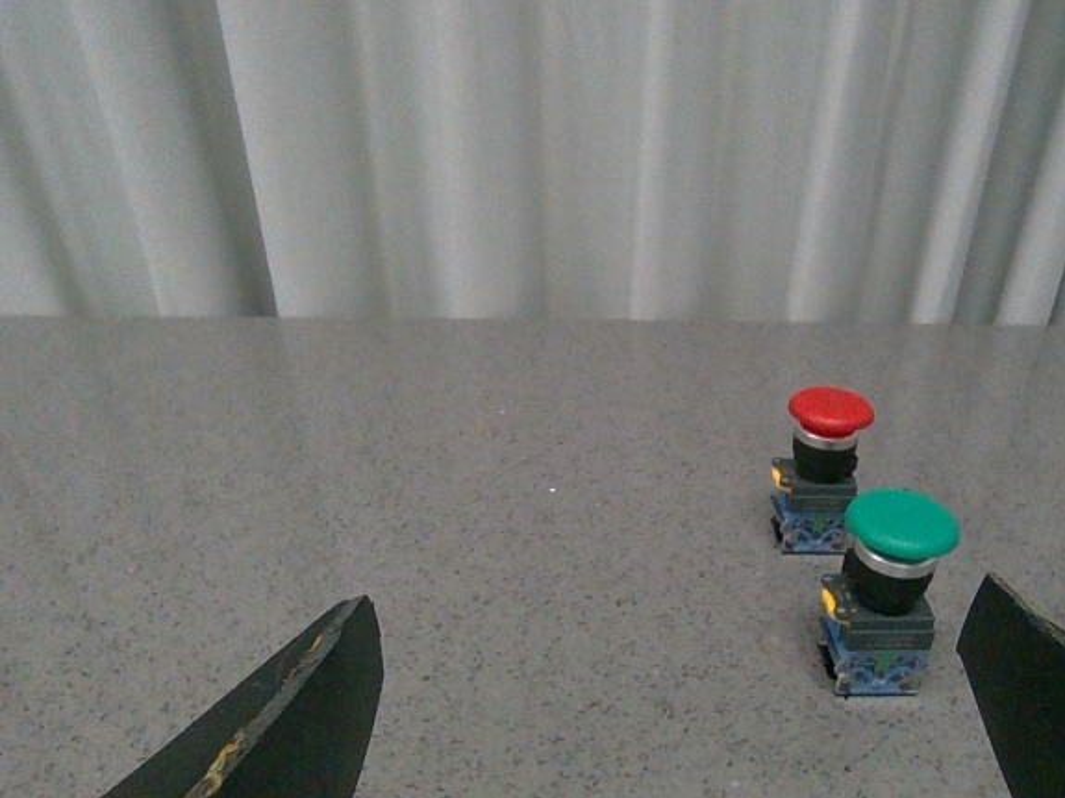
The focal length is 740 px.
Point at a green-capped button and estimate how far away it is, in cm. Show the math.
Location: (902, 526)
Edges: (847, 524), (956, 524)
Apparent size = 956 - 847 = 109 px
Physical size ~ 3.7 cm
Distance from the camera = focal length * physical size / apparent size = 740 * 3.7 / 109 = 25.1 cm
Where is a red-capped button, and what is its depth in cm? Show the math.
Location: (828, 411)
Edges: (789, 412), (873, 412)
Apparent size = 873 - 789 = 84 px
Physical size ~ 3.7 cm
Distance from the camera = focal length * physical size / apparent size = 740 * 3.7 / 84 = 32.6 cm
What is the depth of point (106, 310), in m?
0.710
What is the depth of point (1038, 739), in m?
0.086
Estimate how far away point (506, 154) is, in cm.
62.0
